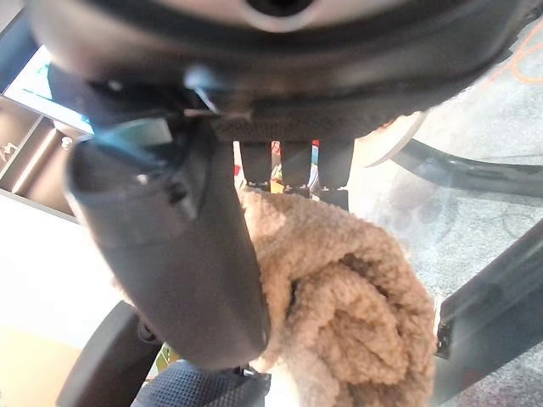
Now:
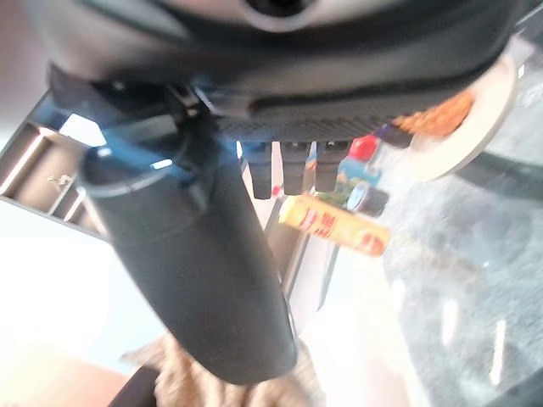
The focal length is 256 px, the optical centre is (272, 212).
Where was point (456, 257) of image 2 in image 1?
[397, 237]
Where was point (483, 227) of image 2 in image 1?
[420, 211]
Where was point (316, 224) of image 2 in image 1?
hidden
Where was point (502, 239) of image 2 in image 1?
[433, 222]
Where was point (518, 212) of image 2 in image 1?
[448, 199]
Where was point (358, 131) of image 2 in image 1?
on the gripper
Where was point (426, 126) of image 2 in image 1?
hidden
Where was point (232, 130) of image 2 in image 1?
on the gripper
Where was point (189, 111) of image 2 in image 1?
on the gripper
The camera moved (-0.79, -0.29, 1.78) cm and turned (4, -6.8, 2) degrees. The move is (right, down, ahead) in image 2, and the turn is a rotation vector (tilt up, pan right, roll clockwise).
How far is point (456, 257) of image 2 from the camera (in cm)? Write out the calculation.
In image 1: (397, 237)
Lens distortion: small
With the camera's turn undone = (397, 237) rotated by (-4, 6.8, -2) degrees = (440, 252)
Parallax in x = 440 − 456 = -16 px
Pixels from centre = 440 − 272 = 168 px
Depth = (focal length × move right − pixels from centre × move ahead) / parallax = (256 × (-0.79) − 168 × 1.78) / (-16) = (-202.24 − 299.04) / (-16) = -501.28 / (-16) = 31.3 cm
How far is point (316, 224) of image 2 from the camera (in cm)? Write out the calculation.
In image 1: hidden, so can't triangulate
Depth ≈ 47.9 cm
